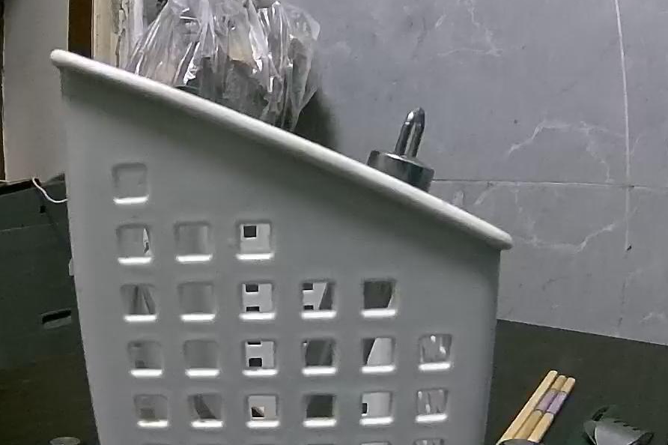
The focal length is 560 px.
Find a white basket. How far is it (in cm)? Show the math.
Position in the image: (280, 418)
Endpoints: (79, 313), (495, 315)
Span in pixels = sqrt((495 - 79)**2 + (315 - 313)**2) = 416 px
Real span ~ 7.3 cm
Depth = focal length * real span / span in pixels = 560 * 7.3 / 416 = 9.8 cm
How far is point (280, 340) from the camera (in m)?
0.094
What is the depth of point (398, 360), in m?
0.095
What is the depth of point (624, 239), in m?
0.456
